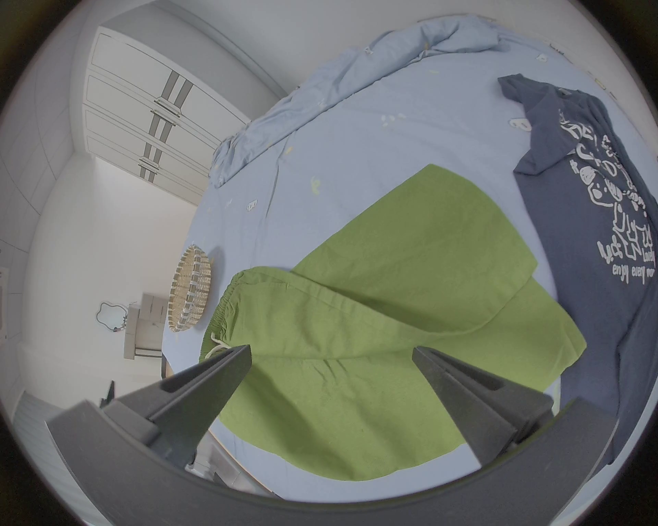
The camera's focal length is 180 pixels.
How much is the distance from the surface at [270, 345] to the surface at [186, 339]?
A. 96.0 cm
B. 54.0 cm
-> B
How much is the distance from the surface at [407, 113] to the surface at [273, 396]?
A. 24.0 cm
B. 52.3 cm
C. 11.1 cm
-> B
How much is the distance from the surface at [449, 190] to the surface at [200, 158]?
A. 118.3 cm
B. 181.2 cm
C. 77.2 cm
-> B
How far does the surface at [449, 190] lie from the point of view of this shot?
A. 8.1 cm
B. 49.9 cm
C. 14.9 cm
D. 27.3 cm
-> C
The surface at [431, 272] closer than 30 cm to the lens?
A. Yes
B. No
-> A
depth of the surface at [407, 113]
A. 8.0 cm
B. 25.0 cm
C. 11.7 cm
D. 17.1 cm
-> B
